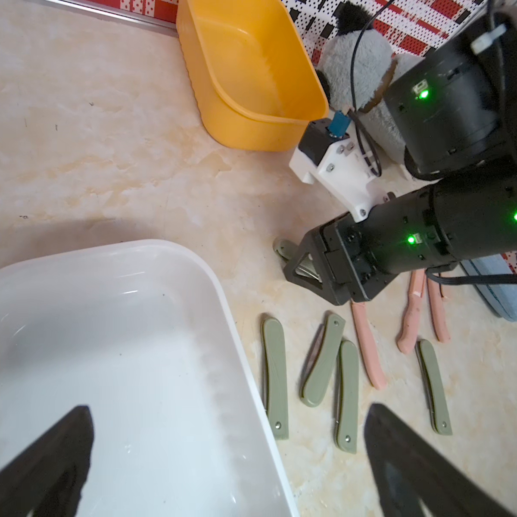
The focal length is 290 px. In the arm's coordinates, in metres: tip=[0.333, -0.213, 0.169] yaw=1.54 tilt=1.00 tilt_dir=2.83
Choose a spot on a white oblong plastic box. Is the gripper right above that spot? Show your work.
White oblong plastic box: at (104, 327)
Where the gripper would land: (146, 415)
Offset right in the picture ~ -0.041 m
Offset up in the picture ~ 0.060 m
Picture right, in the arm's axes = (cos(yaw), sin(yaw)) = (cos(1.54), sin(1.54)) = (0.031, 1.000)
Picture up, in the arm's axes = (-sin(yaw), cos(yaw)) = (-1.000, 0.031)
Move = offset right * picture right + offset up * picture up = -0.041 * (0.031, 1.000) + 0.060 * (-1.000, 0.031) = (-0.061, -0.039) m
Target = tip + move = (0.333, -0.213) + (-0.061, -0.039) = (0.272, -0.252) m
Length of the move = sqrt((-0.061)**2 + (-0.039)**2) = 0.072 m
Lined up (within 0.02 m)? 0.072 >= 0.02, so no
